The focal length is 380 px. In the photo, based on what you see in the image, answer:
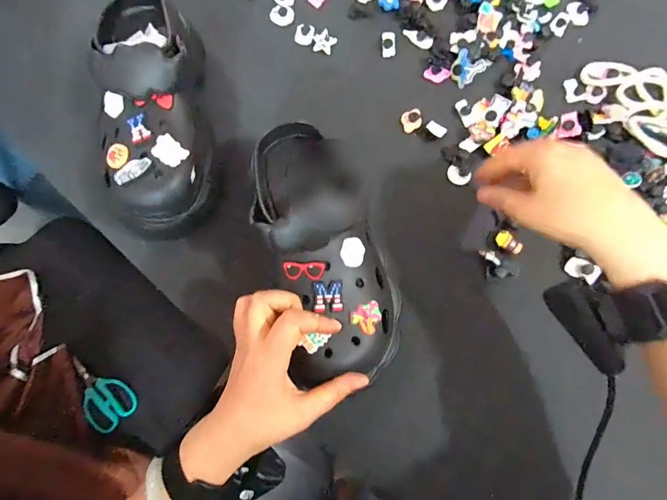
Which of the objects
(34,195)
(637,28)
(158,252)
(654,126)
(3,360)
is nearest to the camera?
(158,252)

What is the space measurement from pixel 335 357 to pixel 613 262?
201 mm

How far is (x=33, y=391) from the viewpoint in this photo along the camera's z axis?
627 millimetres

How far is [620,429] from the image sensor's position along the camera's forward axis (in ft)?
1.165

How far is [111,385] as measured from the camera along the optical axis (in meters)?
0.673

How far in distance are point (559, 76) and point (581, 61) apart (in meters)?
0.035

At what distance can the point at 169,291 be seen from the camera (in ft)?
1.329

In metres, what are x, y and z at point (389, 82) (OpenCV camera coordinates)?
(0.062, -0.189, 0.447)

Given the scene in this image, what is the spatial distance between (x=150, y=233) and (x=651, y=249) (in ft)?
1.295

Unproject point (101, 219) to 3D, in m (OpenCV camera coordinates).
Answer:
(-0.232, -0.031, 0.377)

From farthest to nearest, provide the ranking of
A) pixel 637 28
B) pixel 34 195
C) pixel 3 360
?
pixel 34 195 > pixel 3 360 > pixel 637 28

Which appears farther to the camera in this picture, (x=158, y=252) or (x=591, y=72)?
(x=591, y=72)

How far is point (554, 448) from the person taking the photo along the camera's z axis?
1.122 ft

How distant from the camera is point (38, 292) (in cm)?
68.4

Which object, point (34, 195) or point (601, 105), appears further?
point (34, 195)

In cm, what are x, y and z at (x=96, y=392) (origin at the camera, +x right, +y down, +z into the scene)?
(-42.3, 25.4, 65.9)

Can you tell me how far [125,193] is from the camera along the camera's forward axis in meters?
0.339

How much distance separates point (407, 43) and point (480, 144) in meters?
0.149

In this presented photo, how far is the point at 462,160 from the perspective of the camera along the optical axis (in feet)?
1.382

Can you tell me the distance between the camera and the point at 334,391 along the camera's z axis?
0.973 feet

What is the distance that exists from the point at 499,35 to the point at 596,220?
0.294 meters

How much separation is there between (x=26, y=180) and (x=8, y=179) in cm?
3.3

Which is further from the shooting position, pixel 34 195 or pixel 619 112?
pixel 34 195
